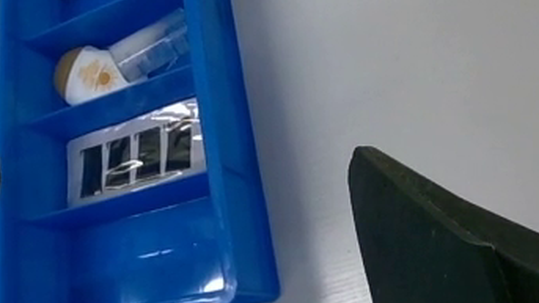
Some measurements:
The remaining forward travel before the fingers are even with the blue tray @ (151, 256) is 0.125m.
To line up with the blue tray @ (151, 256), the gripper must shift left.
